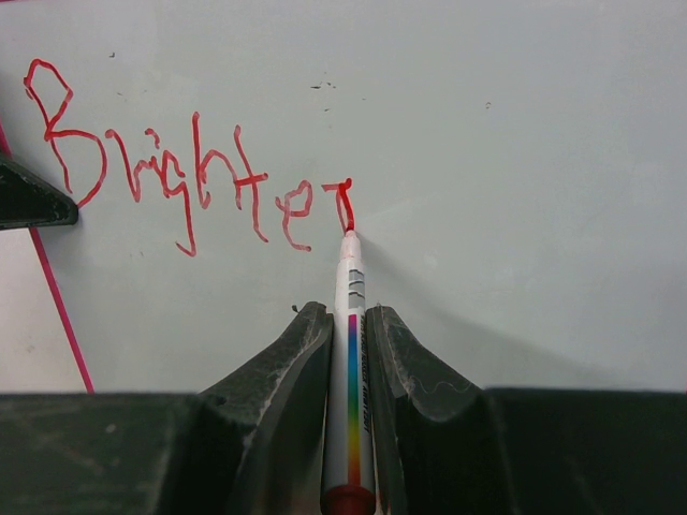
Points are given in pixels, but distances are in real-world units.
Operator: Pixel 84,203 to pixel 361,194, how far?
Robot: 16.2 centimetres
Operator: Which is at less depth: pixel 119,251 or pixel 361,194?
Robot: pixel 361,194
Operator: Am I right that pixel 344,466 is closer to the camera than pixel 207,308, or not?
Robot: yes
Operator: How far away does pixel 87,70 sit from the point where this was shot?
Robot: 21.8 centimetres
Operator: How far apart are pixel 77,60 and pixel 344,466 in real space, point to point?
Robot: 22.0 centimetres
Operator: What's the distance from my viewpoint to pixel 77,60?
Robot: 21.8 centimetres
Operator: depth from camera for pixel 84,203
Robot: 25.6 centimetres
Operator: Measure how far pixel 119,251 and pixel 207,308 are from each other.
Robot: 6.0 centimetres
